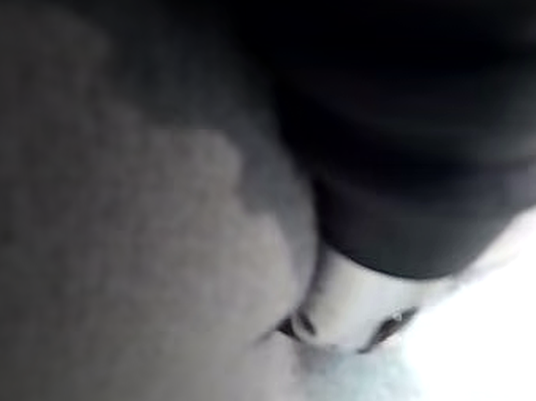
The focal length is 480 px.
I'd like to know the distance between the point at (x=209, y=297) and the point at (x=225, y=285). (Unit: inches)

0.1

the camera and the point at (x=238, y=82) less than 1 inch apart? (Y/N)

N.

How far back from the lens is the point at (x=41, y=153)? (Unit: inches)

1.8

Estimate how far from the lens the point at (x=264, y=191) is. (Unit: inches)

2.6

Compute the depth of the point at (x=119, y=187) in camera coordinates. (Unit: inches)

2.1

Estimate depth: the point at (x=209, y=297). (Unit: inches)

2.5

